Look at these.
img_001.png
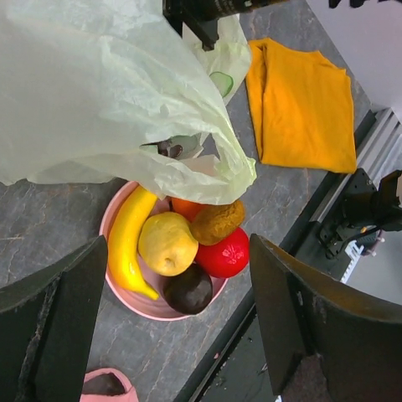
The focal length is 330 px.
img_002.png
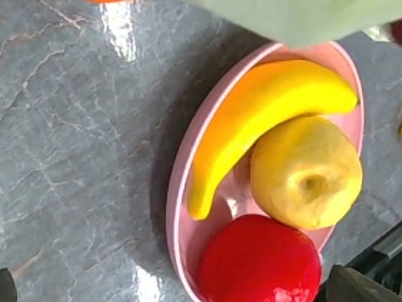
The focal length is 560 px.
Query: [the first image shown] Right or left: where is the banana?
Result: left
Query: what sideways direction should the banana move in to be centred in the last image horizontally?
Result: left
